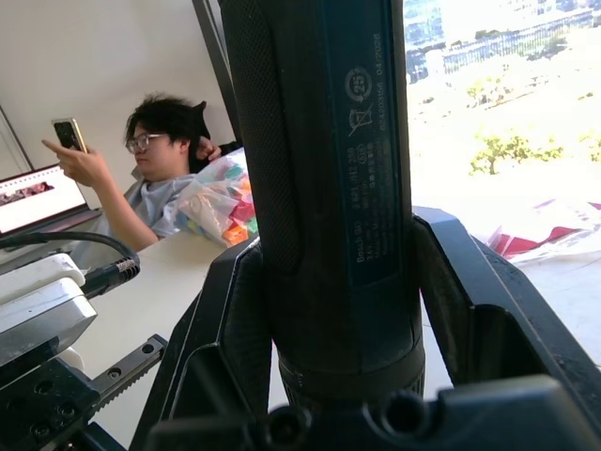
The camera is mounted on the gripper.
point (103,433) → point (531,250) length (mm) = 318
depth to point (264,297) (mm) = 83
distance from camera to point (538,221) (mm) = 329
